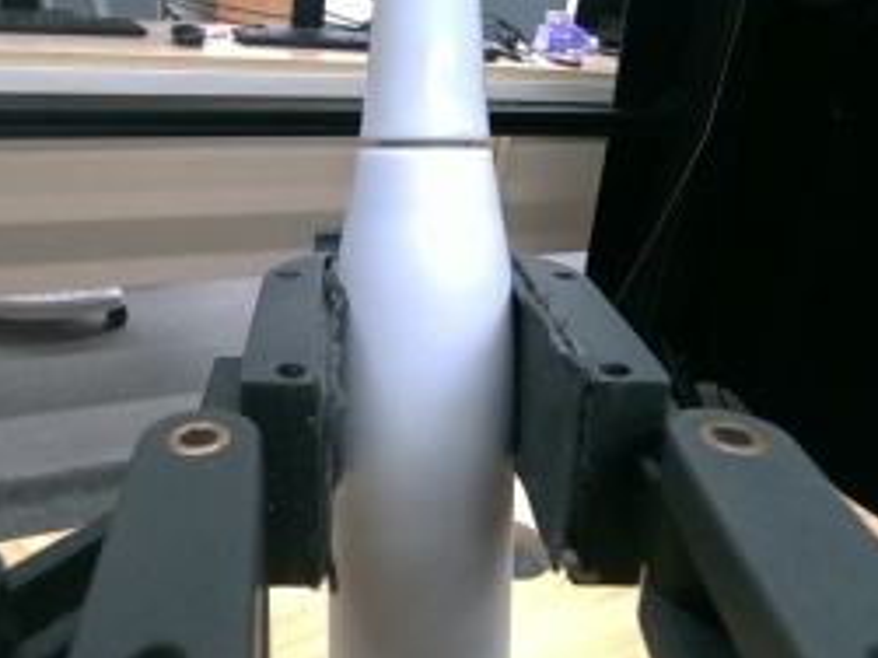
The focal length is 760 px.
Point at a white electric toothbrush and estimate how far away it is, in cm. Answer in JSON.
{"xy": [421, 313], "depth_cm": 9.4}
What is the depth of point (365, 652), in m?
0.098
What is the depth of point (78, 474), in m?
1.332
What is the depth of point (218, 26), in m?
1.619
